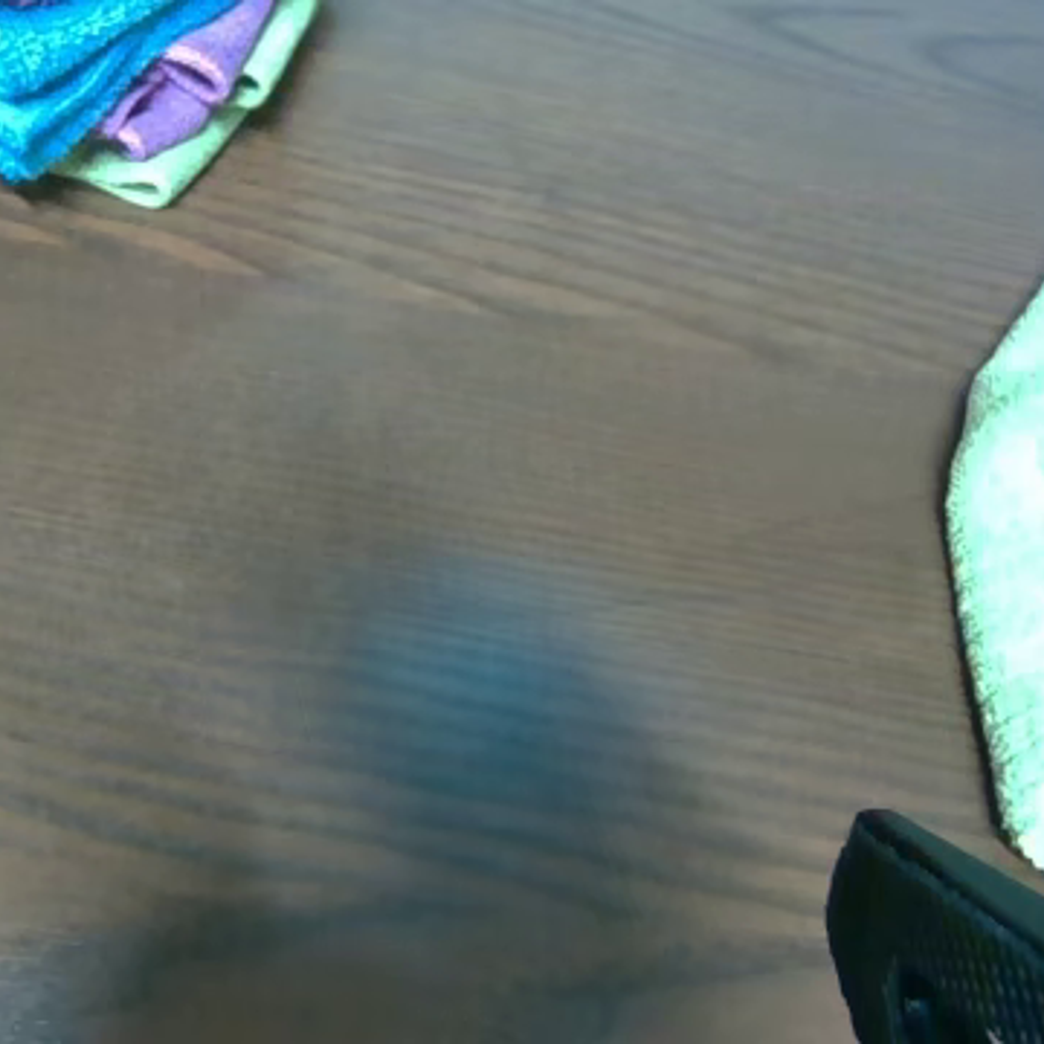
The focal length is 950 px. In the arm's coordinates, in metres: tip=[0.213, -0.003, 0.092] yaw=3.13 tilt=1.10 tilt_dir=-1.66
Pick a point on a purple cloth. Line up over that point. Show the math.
Purple cloth: pixel (184, 88)
Spot straight below the gripper: (302, 1022)
Offset right in the picture ≈ -0.057 m
Offset up in the picture ≈ 0.256 m
Picture right, in the arm's axes = (cos(yaw), sin(yaw)) = (cos(3.13), sin(3.13)) = (-1.000, 0.012)
Picture up, in the arm's axes = (-sin(yaw), cos(yaw)) = (-0.012, -1.000)
Move = offset right · picture right + offset up · picture up = -0.057 · (-1.000, 0.012) + 0.256 · (-0.012, -1.000) = (0.054, -0.257) m
Goal = tip + move = (0.213, -0.003) + (0.054, -0.257) = (0.267, -0.260) m
Length of the move = √(0.054² + (-0.257)²) = 0.263 m
Lined up before moving (within 0.02 m)? 0.263 ≥ 0.02, so no
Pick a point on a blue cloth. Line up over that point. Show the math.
Blue cloth: pixel (27, 129)
Spot straight below the gripper: (302, 1022)
Offset right in the picture ≈ -0.094 m
Offset up in the picture ≈ 0.213 m
Picture right, in the arm's axes = (cos(yaw), sin(yaw)) = (cos(3.13), sin(3.13)) = (-1.000, 0.012)
Picture up, in the arm's axes = (-sin(yaw), cos(yaw)) = (-0.012, -1.000)
Move = offset right · picture right + offset up · picture up = -0.094 · (-1.000, 0.012) + 0.213 · (-0.012, -1.000) = (0.091, -0.214) m
Goal = tip + move = (0.213, -0.003) + (0.091, -0.214) = (0.304, -0.217) m
Length of the move = √(0.091² + (-0.214)²) = 0.233 m
Lined up before moving (within 0.02 m)? 0.233 ≥ 0.02, so no
